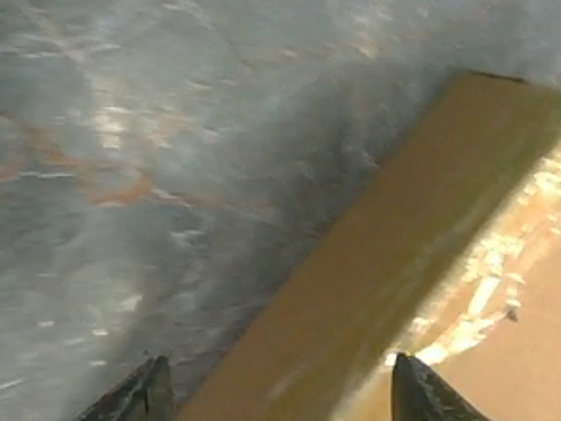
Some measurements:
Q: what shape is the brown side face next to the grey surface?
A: It's a long, straight-edged strip, roughly rectangular.
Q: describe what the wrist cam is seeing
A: A brown cardboard-like object with shiny clear tape or film on it sits at the lower right, running diagonally across the view. Behind it is a grey, mottled surface with some rusty orange streaks. Two dark gripper tips poke in at the bottom edge, and the image is a bit blurry.
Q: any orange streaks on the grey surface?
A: Yes, on the left side.
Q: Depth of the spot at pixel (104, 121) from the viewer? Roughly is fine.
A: 174 mm
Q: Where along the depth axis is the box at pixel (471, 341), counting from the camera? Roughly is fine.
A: 176 mm
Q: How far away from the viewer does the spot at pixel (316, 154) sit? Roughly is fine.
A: 202 mm
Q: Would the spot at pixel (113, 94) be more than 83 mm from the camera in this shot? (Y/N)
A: Y
